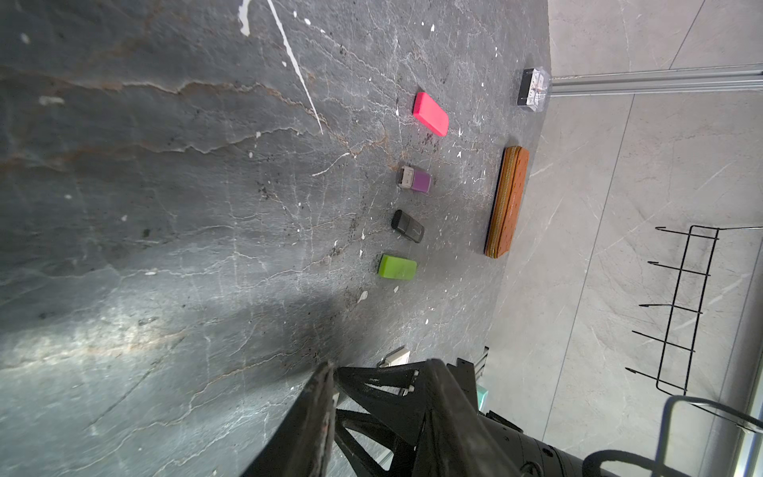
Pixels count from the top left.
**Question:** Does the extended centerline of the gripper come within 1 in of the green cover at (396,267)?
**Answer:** no

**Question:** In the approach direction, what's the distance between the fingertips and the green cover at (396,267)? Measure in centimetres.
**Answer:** ~13.7 cm

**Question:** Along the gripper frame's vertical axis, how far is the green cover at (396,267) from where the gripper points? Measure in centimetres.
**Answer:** 5.0 cm down

